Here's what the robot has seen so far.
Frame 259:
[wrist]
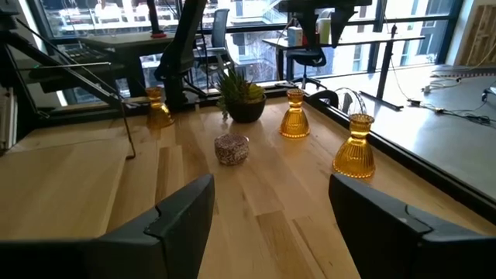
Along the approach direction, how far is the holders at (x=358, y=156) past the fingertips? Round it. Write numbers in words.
twenty-seven centimetres
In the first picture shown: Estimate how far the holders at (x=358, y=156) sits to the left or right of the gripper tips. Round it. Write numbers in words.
right by sixteen centimetres
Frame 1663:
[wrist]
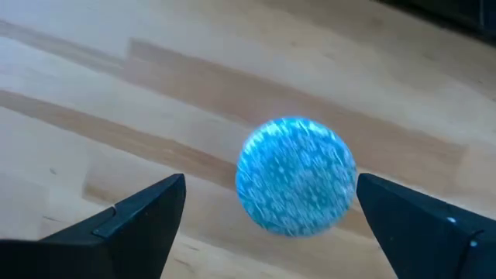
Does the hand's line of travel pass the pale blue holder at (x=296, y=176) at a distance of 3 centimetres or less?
yes
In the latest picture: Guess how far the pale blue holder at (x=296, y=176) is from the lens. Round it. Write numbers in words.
twelve centimetres
